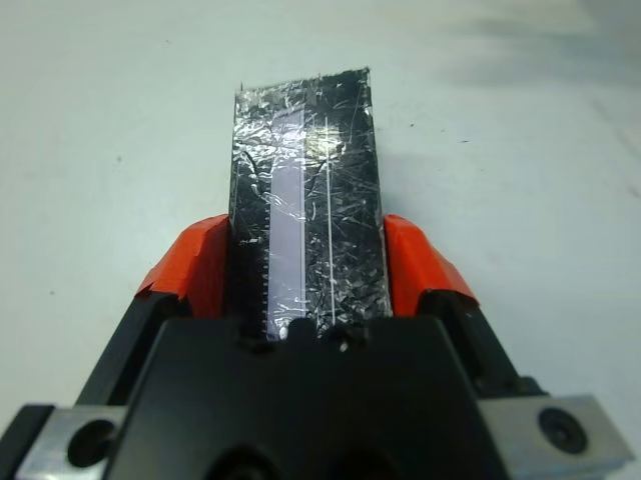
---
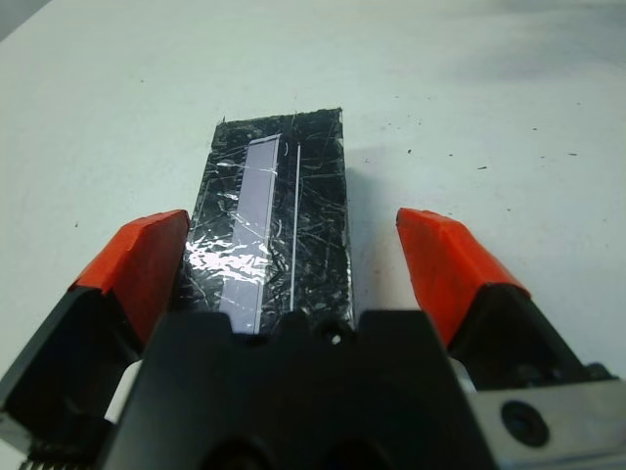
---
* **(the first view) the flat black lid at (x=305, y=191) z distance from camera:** 11.9 cm.
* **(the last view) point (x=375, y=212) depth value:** 12.8 cm.
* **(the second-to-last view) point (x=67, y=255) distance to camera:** 15.8 cm.
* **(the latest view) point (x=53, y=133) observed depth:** 22.9 cm.
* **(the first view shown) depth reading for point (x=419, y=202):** 15.3 cm.
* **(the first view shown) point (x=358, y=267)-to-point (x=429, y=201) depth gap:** 4.6 cm.
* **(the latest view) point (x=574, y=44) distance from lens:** 15.9 cm.
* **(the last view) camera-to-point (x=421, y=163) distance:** 13.6 cm.
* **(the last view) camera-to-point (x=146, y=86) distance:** 23.6 cm.
